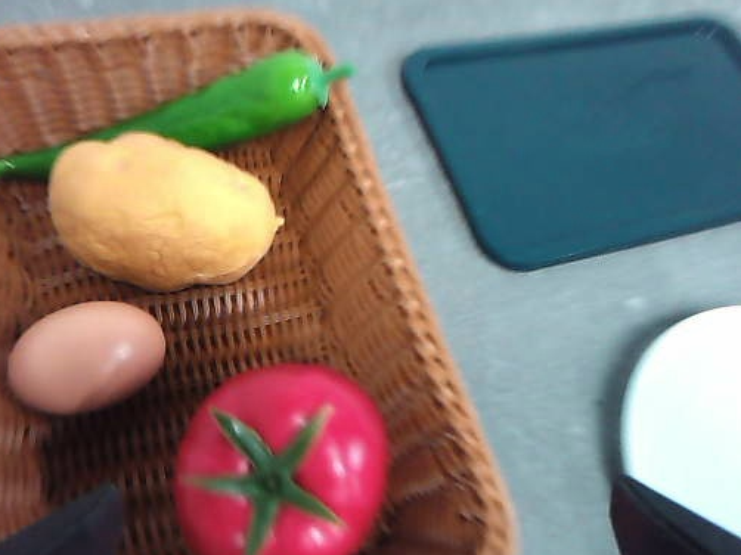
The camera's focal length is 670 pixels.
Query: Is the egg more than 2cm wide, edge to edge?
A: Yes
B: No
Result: A
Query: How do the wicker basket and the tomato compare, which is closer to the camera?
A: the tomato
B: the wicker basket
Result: A
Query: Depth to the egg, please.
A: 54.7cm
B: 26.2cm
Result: B
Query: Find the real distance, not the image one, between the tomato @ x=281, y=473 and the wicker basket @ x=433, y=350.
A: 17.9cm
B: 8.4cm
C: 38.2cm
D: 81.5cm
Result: B
